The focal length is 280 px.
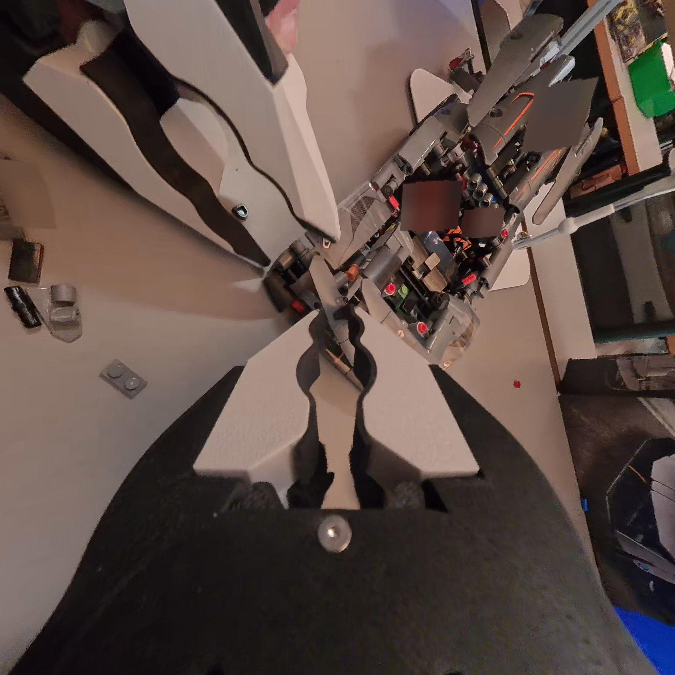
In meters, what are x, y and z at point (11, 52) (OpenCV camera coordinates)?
(-0.099, -0.087, 0.086)

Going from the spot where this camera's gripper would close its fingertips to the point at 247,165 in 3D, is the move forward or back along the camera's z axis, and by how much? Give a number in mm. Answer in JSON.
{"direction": "forward", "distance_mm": 19}

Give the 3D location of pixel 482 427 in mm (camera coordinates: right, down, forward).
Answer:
(38, 23, 74)

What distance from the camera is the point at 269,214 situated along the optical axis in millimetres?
175

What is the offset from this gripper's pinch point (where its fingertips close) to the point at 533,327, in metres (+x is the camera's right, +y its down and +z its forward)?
(0.243, 0.002, 0.199)

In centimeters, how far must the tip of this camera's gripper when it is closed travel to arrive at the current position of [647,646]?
39.9

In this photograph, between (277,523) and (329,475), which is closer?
(277,523)

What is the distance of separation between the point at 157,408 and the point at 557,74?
32.5 cm

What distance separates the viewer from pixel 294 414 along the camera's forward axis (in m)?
0.076

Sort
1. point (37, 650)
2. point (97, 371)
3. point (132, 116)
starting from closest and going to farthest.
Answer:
point (37, 650) → point (132, 116) → point (97, 371)

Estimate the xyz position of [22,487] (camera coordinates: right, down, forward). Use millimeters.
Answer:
(-117, 56, 105)

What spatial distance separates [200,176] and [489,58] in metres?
0.473

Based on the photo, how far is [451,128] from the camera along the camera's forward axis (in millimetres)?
193

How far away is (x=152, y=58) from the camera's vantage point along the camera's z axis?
0.082 metres

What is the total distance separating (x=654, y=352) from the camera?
1391 mm

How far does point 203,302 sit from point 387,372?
108 mm

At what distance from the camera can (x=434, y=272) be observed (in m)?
0.182

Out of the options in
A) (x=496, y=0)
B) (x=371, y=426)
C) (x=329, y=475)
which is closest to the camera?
(x=371, y=426)

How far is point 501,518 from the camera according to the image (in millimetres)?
55

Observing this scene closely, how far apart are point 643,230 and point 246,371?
1323mm

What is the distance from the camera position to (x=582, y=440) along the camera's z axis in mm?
353

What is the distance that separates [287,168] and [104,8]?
0.233ft

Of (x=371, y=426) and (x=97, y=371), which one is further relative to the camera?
(x=97, y=371)

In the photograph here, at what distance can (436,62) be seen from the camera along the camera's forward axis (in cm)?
30.4

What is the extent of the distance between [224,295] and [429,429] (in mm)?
127

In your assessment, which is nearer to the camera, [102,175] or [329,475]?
[102,175]

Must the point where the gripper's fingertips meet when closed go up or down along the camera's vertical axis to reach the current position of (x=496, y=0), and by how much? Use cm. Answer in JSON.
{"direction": "up", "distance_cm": 47.7}
